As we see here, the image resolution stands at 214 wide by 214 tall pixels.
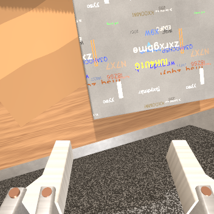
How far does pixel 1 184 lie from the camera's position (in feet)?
3.223

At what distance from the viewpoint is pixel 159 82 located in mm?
161

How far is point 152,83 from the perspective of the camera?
161 mm

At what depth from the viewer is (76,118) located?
202 mm

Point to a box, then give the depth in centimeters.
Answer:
[148, 46], 15.8 centimeters

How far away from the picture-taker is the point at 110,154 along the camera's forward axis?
39.51 inches

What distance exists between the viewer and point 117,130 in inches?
8.21

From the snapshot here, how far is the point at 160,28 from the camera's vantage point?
0.158 metres

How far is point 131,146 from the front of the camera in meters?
1.050
